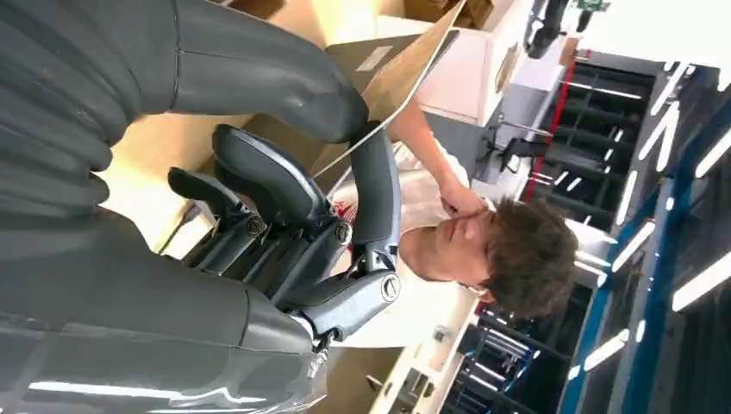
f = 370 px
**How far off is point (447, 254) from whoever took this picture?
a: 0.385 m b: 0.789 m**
b: 0.789 m

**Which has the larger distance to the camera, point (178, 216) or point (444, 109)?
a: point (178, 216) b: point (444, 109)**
b: point (444, 109)

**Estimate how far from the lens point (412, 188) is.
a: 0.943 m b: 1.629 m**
a: 0.943 m

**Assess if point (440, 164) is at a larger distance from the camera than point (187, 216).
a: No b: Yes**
b: Yes

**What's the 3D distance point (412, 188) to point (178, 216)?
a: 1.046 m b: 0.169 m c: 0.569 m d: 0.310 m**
c: 0.569 m

